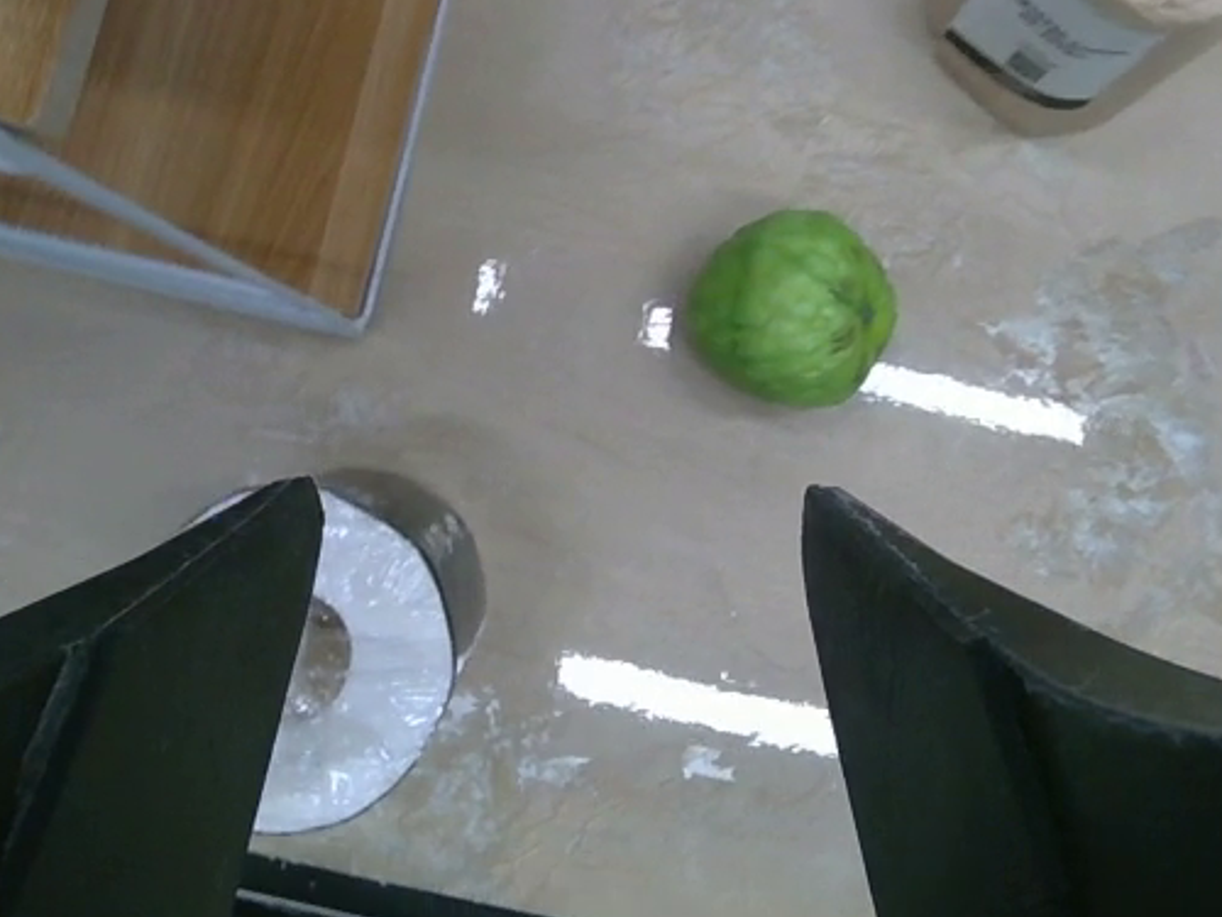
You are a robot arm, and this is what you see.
If a curtain were drawn across the photo starting from the left edge, would the wooden board at 265,40 be hidden before the centre is? Yes.
With pixel x increasing to the right, is the wooden board at 265,40's x-coordinate minus the image centre's x positive or negative? Negative.
